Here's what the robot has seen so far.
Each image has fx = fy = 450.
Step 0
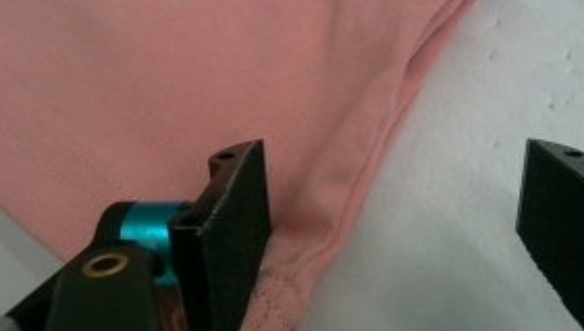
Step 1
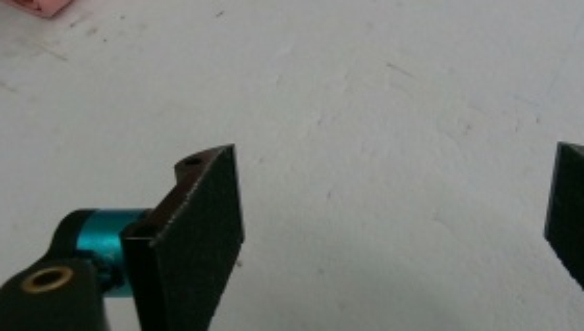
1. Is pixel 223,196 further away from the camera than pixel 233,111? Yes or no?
No.
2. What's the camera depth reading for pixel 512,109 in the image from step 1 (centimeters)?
17.6
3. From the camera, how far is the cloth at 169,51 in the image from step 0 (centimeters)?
14.6
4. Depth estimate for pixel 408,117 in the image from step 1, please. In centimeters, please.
17.7
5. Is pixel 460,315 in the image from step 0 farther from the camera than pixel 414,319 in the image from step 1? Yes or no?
No.
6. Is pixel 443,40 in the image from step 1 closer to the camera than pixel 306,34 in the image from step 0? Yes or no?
No.
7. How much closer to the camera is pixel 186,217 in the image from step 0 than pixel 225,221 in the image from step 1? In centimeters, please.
2.2
